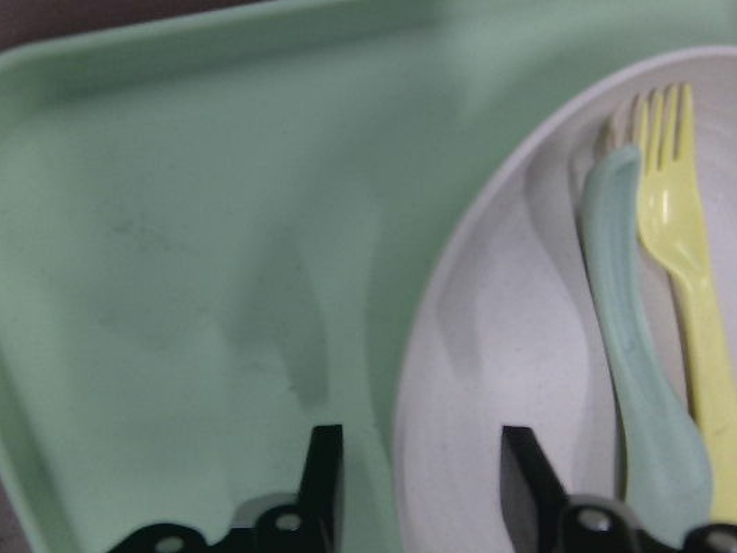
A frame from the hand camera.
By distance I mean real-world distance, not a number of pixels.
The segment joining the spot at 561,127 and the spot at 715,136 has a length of 63 millimeters.
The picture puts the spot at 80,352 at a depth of 147 millimeters.
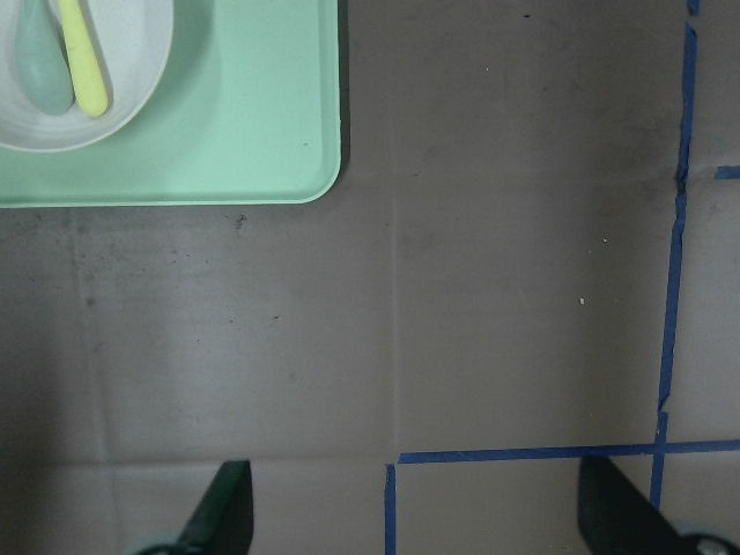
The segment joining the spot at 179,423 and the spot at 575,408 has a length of 336 millimeters.
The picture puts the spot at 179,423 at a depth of 453 millimeters.
